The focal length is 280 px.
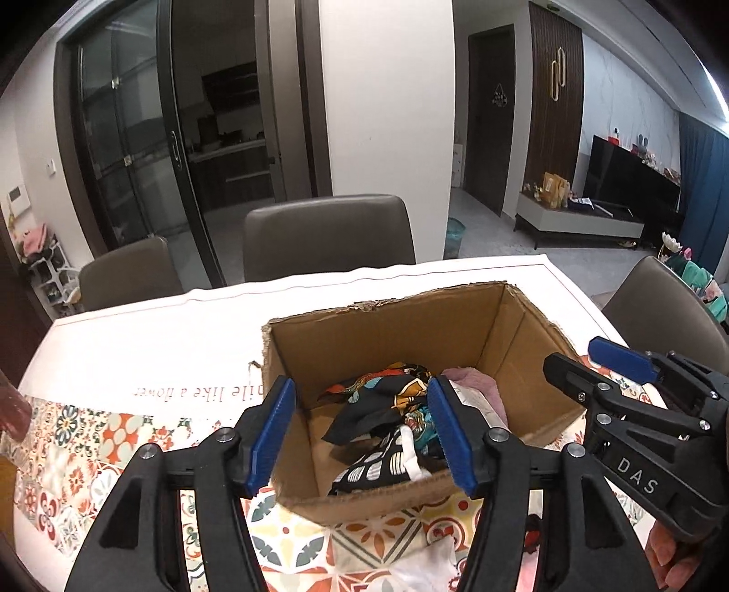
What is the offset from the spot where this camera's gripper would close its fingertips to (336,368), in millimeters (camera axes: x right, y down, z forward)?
(-25, 23, 140)

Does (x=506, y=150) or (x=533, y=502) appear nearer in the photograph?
(x=533, y=502)

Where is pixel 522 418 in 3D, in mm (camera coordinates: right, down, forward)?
(170, 114, 244)

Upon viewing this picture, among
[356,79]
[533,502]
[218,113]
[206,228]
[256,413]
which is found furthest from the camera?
[218,113]

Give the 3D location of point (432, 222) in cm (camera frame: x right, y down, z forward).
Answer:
(37.5, -45.8, 139.4)

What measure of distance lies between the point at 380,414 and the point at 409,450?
0.048 metres

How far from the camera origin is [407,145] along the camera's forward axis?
111.3 centimetres

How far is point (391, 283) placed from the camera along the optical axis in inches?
19.96

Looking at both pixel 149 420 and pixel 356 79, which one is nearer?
pixel 149 420

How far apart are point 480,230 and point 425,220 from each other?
3.974 feet

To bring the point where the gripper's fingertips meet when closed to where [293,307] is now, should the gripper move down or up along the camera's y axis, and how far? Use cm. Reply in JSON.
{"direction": "up", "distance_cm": 4.0}

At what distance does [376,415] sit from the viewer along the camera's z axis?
22.8 cm

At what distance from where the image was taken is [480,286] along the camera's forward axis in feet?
0.807

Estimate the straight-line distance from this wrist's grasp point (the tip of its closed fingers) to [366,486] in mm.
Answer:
115

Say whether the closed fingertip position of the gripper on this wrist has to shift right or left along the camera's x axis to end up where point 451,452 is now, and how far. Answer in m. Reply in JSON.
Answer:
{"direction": "right", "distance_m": 0.031}

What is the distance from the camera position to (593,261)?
6.317 ft

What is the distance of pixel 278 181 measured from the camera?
1386mm

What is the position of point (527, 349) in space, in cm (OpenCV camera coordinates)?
(16.1, 3.9, 23.6)

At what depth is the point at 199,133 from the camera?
2563mm

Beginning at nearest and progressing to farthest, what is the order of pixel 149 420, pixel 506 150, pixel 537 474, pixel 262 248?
1. pixel 537 474
2. pixel 149 420
3. pixel 262 248
4. pixel 506 150

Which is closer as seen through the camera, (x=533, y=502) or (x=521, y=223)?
(x=533, y=502)

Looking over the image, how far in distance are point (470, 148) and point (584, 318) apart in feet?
10.481

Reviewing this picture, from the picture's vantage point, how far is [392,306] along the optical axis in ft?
0.773

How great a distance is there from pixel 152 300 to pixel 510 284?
0.680 metres

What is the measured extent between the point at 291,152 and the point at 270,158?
0.147 m

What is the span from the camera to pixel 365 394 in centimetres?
24.7

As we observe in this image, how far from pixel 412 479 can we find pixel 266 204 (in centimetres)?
315.5
